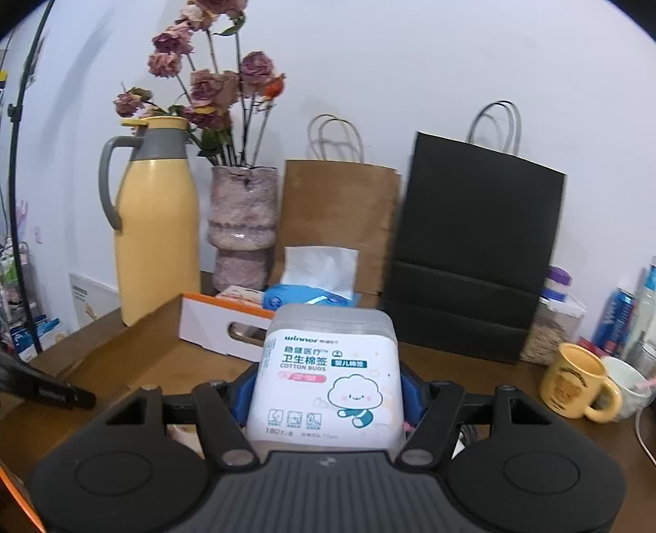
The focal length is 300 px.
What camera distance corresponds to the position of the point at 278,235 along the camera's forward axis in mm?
571

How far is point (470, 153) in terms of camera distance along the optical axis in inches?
15.15

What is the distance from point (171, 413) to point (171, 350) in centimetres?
34.1

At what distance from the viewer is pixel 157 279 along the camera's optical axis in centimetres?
38.2

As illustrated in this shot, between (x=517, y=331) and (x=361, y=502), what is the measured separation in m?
0.49

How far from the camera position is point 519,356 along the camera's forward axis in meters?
0.44

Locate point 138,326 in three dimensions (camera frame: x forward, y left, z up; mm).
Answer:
(307, 222, -36)

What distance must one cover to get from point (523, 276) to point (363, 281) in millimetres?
269

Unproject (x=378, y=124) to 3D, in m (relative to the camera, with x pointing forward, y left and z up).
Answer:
(0.492, -0.091, 0.314)

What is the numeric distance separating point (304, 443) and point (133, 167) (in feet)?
1.38

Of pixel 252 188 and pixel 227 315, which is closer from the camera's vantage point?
pixel 227 315

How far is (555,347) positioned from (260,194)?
23.28 inches

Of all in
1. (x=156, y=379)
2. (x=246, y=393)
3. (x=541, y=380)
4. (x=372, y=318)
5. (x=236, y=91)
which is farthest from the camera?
(x=541, y=380)

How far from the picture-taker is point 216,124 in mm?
396

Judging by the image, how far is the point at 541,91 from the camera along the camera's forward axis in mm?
373

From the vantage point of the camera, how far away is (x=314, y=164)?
1.677 ft

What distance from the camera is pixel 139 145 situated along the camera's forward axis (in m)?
0.32

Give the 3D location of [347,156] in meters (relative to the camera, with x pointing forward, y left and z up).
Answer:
(0.529, -0.036, 0.261)

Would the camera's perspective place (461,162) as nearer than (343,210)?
Yes

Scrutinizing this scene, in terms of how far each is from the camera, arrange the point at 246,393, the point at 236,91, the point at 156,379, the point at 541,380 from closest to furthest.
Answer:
the point at 246,393, the point at 156,379, the point at 236,91, the point at 541,380

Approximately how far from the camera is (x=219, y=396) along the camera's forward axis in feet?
0.30

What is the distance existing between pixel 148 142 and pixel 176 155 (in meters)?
0.05

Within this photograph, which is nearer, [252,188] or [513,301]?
[513,301]
